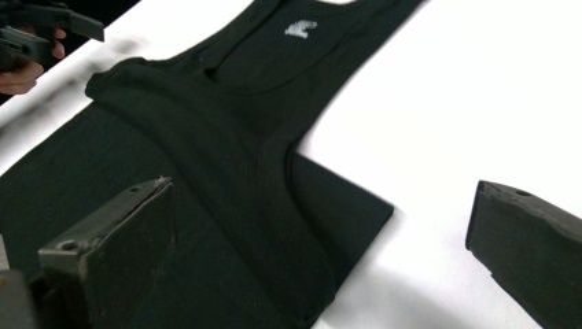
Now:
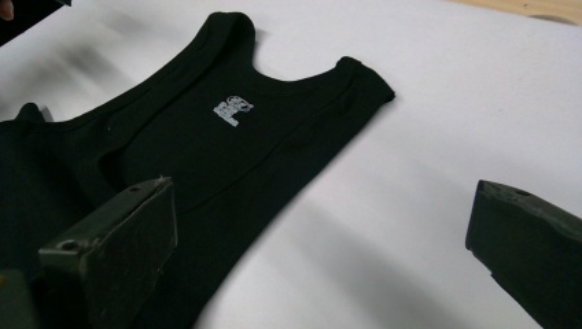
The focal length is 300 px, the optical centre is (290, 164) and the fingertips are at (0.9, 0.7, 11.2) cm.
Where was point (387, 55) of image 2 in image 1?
out of view
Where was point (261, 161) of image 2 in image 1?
[331, 50]
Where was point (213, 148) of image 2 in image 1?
[290, 52]
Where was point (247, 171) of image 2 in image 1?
[321, 58]
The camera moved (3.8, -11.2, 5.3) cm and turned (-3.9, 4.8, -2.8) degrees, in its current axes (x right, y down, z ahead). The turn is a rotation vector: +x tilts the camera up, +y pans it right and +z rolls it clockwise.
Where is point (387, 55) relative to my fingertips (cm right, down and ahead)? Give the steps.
Same point in image 1: out of view, so can't triangulate
Depth ≈ 22.6 cm
Right of the camera = (x - centre x) × depth / focal length = (387 - 290) × 22.6 / 300 = 7.3 cm
Down from the camera = (y - centre y) × depth / focal length = (55 - 164) × 22.6 / 300 = -8.2 cm
Offset = (right, down, depth) - fingertips = (7.3, -8.2, 22.6) - (0.9, 0.7, 11.2) = (6.4, -8.9, 11.4) cm
Is that point where the fingertips would close? no
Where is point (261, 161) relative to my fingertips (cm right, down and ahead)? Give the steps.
Same point in image 1: (331, 50)
Lens distortion: small
Corrected for the turn = (331, 50) rotated by (3.9, -4.8, 2.8) degrees = (313, 29)
Disparity in y = 29 - 161 = -132 px
Pixels from centre = 29 - 164 = -135 px
Depth = (focal length × move down - pixels from centre × move ahead) / disparity = (300 × (-11.2) - (-135) × 5.3) / (-132) = (-3360 - (-715.5)) / (-132) = -2644.5 / (-132) = 20.0 cm
Right of the camera = (x - centre x) × depth / focal length = (261 - 290) × 20.0 / 300 = -1.9 cm
Down from the camera = (y - centre y) × depth / focal length = (161 - 164) × 20.0 / 300 = -0.2 cm
Offset = (right, down, depth) - fingertips = (-1.9, -0.2, 20.0) - (0.9, 0.7, 11.2) = (-2.8, -0.9, 8.8) cm
Is that point where the fingertips would close? no
